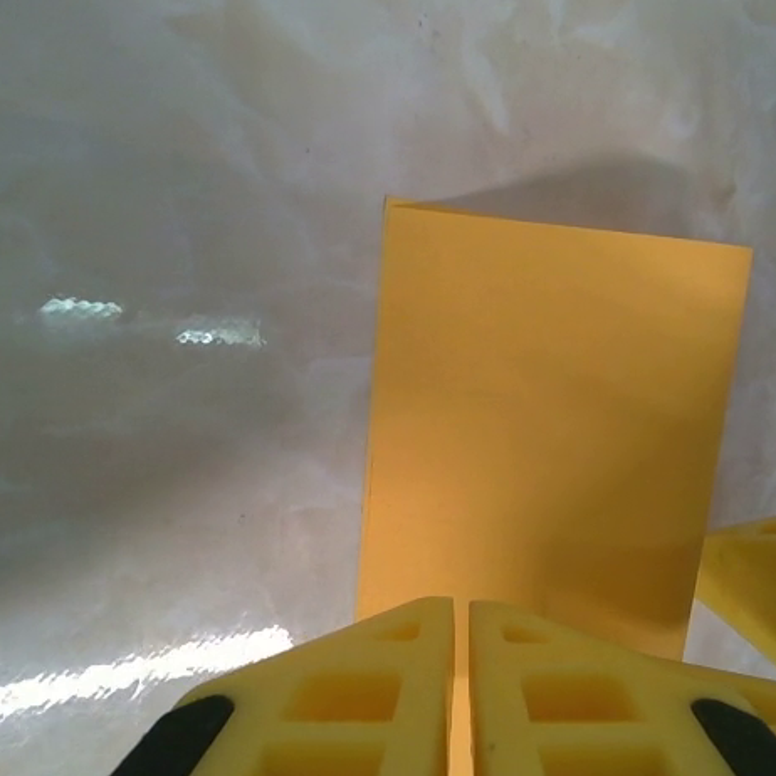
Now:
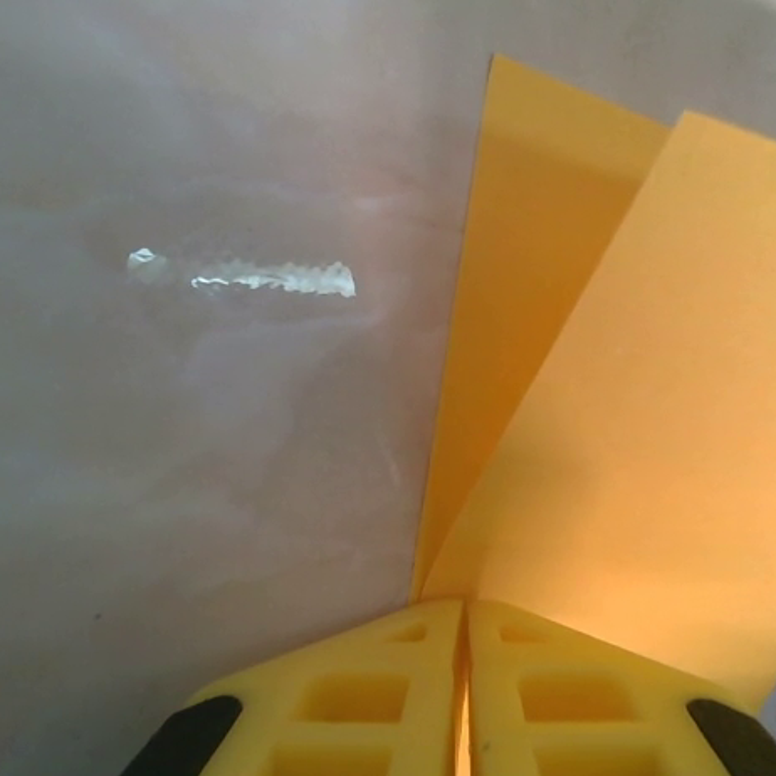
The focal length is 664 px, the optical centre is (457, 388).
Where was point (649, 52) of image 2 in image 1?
[569, 206]
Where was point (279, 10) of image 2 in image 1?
[362, 192]
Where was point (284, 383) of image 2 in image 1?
[348, 391]
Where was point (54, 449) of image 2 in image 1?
[231, 417]
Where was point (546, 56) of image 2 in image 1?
[505, 210]
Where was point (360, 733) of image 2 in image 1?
on the gripper
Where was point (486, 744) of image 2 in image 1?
on the gripper
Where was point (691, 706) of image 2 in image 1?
on the gripper
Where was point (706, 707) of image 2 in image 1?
on the gripper
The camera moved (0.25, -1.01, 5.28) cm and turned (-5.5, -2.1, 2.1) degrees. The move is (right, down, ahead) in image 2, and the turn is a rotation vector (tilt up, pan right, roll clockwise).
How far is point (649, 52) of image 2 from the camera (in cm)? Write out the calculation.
Match in image 1: (569, 206)
Lens distortion: small
With the camera's turn undone = (569, 206) rotated by (5.5, 2.1, -2.1) degrees = (590, 129)
Disparity in y = 129 − 52 = 77 px
Pixels from centre = 129 − 388 = -259 px
Depth = (focal length × move down − pixels from centre × move ahead) ÷ disparity = (664 × (-1.01) − (-259) × 5.28) ÷ 77 = (-670.64 − (-1367.52)) ÷ 77 = 696.88 ÷ 77 = 9.1 cm
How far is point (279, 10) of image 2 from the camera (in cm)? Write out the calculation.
Match in image 1: (362, 192)
Lens distortion: small
With the camera's turn undone = (362, 192) rotated by (5.5, 2.1, -2.1) degrees = (375, 125)
Disparity in y = 125 − 10 = 115 px
Pixels from centre = 125 − 388 = -263 px
Depth = (focal length × move down − pixels from centre × move ahead) ÷ disparity = (664 × (-1.01) − (-263) × 5.28) ÷ 115 = (-670.64 − (-1388.64)) ÷ 115 = 718 ÷ 115 = 6.2 cm
